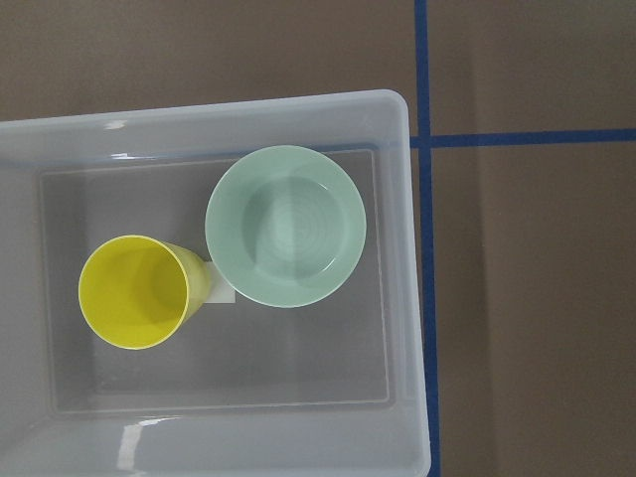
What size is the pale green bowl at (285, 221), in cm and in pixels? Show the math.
Physical span ≈ 12.0 cm
Edge pixels: (205, 226), (366, 226)
Span in the image = 366 − 205 = 161 px
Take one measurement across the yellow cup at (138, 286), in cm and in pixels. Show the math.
Physical span ≈ 8.4 cm
Edge pixels: (99, 247), (178, 326)
Span in the image = √((178 − 99)² + (326 − 247)²) = 112 px
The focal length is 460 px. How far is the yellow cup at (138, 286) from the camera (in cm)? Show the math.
Distance from the camera = focal length × physical span ÷ span in the image = 460 × 8.4 ÷ 112 = 34.5 cm
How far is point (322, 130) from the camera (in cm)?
33.8
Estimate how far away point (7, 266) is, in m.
0.364
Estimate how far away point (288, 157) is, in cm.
35.4
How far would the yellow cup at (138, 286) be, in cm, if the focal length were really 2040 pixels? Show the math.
Distance from the camera = focal length × physical span ÷ span in the image = 2040 × 8.4 ÷ 112 = 153.0 cm
